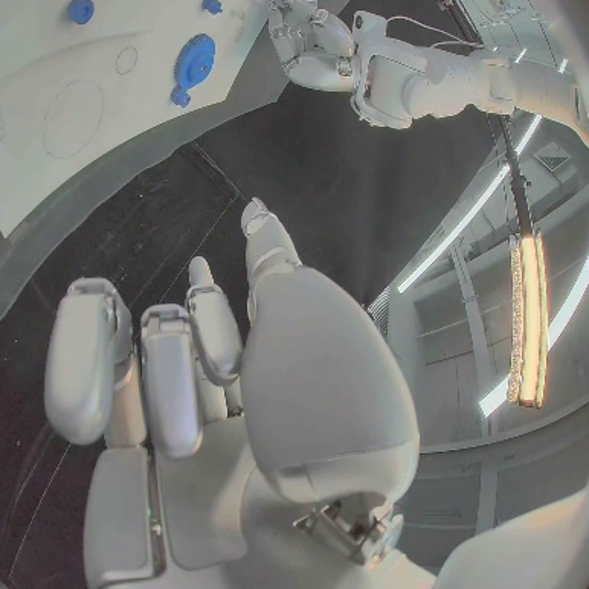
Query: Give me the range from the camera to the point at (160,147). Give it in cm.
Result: 25.0
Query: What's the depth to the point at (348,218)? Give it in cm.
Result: 100.4
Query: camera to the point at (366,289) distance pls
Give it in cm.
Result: 128.1
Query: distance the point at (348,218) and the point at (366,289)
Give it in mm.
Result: 431
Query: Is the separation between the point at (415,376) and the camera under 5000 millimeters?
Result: Yes
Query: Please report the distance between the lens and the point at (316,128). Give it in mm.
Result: 755
